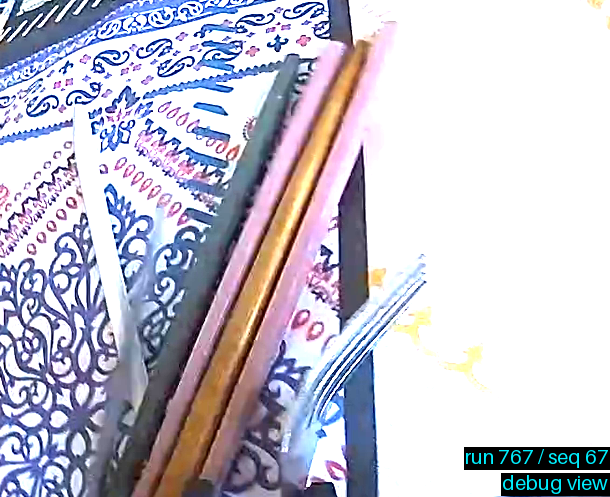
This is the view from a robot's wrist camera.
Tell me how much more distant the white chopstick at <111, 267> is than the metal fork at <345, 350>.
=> 3.3 cm
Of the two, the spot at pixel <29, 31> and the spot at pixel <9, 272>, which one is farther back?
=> The spot at pixel <29, 31>
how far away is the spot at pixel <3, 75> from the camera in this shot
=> 23.2 cm
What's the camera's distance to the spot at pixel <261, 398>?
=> 13.1 cm
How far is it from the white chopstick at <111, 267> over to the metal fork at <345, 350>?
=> 7.5 cm
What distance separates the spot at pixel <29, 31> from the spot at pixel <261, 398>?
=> 21.6 cm
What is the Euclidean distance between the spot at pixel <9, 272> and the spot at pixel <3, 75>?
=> 11.2 cm
